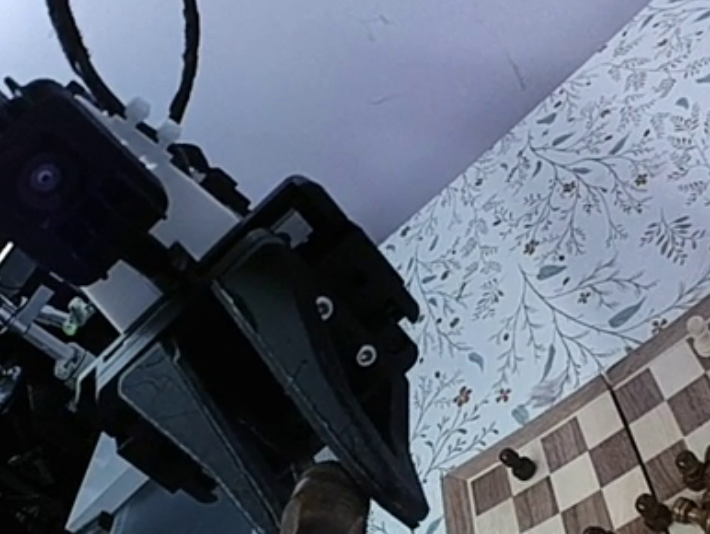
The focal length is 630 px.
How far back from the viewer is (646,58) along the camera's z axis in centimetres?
63.3

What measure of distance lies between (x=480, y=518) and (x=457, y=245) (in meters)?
0.36

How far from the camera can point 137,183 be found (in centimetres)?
14.6

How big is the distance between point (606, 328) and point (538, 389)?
70 millimetres

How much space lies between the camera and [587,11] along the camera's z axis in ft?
2.51

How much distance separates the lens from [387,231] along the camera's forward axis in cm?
91.7

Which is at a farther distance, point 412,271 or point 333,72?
point 333,72

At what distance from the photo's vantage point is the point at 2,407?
10.834 ft

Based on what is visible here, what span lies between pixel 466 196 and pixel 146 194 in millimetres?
642

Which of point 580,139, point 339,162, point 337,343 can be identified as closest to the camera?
point 337,343

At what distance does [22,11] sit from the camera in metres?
0.71

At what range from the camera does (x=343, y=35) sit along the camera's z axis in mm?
768

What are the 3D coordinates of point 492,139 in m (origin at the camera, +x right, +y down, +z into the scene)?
(0.193, -0.176, 0.850)

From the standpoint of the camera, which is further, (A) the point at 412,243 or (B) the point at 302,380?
(A) the point at 412,243

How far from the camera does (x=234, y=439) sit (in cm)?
14.0

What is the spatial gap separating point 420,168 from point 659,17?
38.5cm

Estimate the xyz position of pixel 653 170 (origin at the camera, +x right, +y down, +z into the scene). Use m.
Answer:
(0.271, -0.085, 0.520)

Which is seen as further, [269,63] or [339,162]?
[339,162]

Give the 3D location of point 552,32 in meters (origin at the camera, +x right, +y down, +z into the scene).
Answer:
(0.271, -0.310, 0.777)

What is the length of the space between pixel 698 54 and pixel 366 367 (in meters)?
0.58

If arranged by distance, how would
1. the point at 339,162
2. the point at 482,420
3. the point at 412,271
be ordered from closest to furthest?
the point at 482,420
the point at 412,271
the point at 339,162

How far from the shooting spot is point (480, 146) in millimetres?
857

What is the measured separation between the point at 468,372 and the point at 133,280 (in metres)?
0.41
